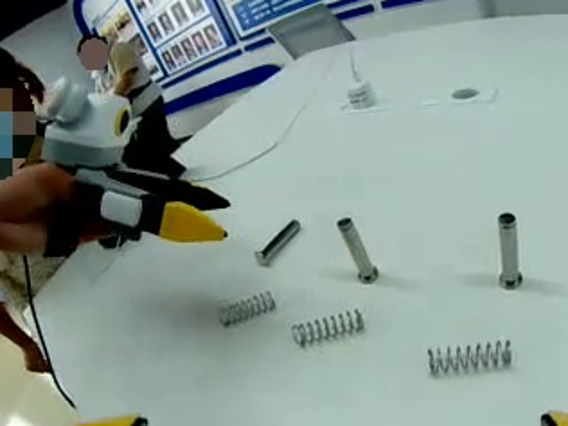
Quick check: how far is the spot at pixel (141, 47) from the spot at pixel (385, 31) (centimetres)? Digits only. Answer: 262.4
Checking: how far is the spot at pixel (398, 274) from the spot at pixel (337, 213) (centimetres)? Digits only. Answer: 12.2
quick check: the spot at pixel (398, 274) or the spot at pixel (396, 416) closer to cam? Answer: spot at pixel (396, 416)
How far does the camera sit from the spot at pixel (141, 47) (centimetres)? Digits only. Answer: 354.5
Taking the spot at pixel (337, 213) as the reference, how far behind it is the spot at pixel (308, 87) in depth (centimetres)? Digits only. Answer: 46.4
